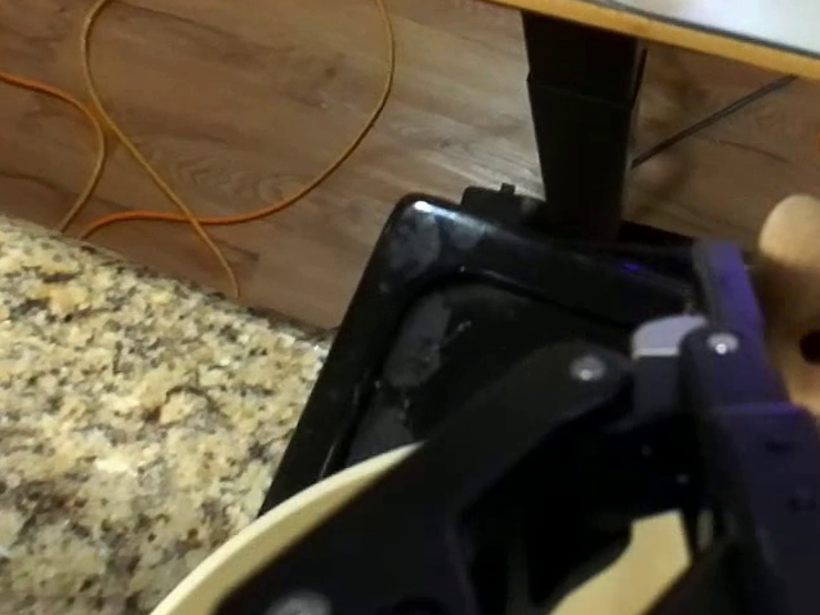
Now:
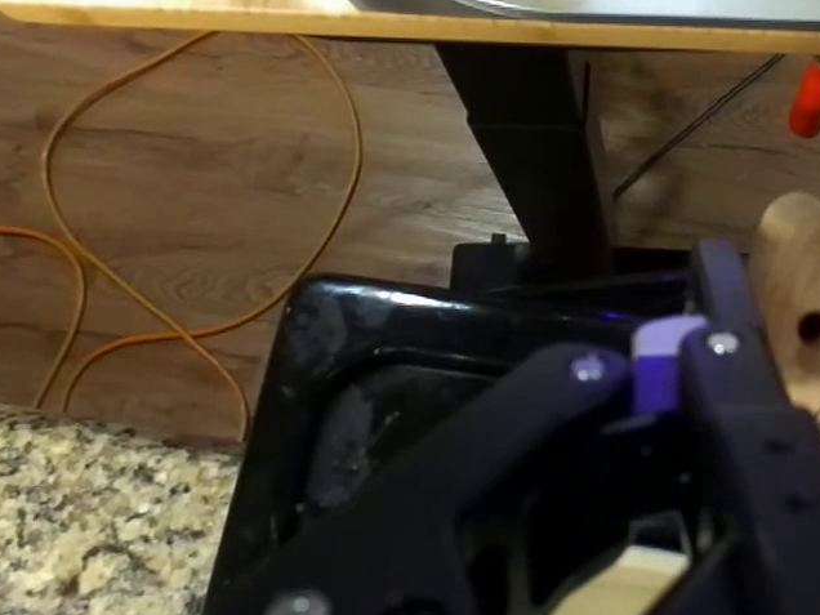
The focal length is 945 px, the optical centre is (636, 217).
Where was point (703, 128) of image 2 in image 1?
[719, 124]
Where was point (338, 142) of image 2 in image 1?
[371, 67]
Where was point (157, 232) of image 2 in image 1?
[183, 118]
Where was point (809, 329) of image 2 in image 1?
moved
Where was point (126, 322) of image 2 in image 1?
[138, 198]
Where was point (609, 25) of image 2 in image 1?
[697, 32]
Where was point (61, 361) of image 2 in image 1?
[69, 221]
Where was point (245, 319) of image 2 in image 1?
[252, 216]
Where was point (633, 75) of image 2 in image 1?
[665, 62]
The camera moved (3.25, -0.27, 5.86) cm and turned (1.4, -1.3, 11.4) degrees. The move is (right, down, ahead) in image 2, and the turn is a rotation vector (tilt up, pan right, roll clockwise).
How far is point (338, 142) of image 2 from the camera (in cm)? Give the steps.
Same point in image 1: (371, 67)
Lens distortion: small
Corrected for the turn = (371, 67) rotated by (-1.4, 1.3, -11.4) degrees = (373, 144)
Disparity in x = 373 - 338 = 35 px
Pixels from centre = 373 - 636 = -263 px
Depth = (focal length · move right - pixels from centre · move ahead) / disparity = (945 · 3.25 - (-263) · 5.86) / 35 = (3071.25 - (-1541.18)) / 35 = 4612.43 / 35 = 131.8 cm
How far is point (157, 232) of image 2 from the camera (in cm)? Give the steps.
Same point in image 1: (183, 118)
Lens distortion: small
Corrected for the turn = (183, 118) rotated by (-1.4, 1.3, -11.4) degrees = (201, 230)
Disparity in x = 201 - 157 = 44 px
Pixels from centre = 201 - 636 = -435 px
Depth = (focal length · move right - pixels from centre · move ahead) / disparity = (945 · 3.25 - (-435) · 5.86) / 44 = (3071.25 - (-2549.1)) / 44 = 5620.35 / 44 = 127.7 cm
